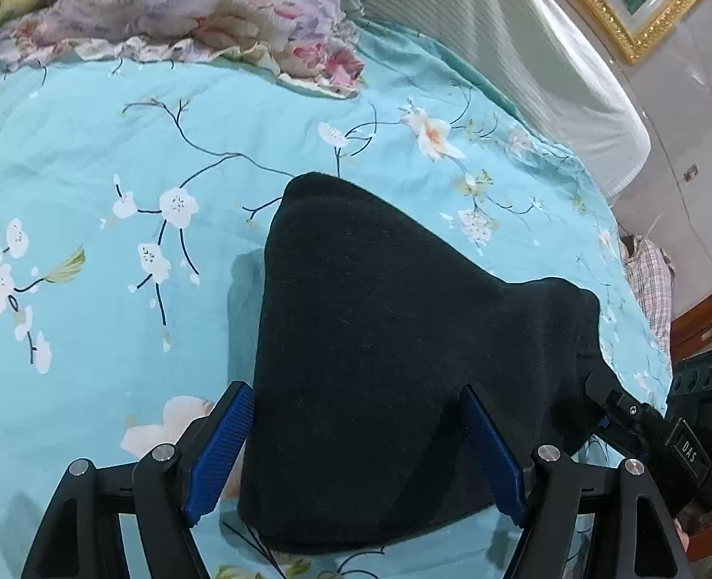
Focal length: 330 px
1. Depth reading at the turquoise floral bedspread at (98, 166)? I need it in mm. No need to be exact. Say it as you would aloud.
one hundred fifty-five millimetres
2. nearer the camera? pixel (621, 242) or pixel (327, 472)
pixel (327, 472)
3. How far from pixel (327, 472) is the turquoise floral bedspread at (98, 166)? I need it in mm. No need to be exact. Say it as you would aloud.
two hundred twenty-four millimetres
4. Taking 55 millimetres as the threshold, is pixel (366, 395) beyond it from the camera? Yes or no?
yes
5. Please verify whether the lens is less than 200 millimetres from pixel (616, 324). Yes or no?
no
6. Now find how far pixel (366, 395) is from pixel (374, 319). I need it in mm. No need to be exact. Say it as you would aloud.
thirty millimetres
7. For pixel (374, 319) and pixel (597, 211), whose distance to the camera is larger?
pixel (597, 211)
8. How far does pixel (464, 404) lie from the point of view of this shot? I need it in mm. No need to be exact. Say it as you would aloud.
one hundred fifteen millimetres
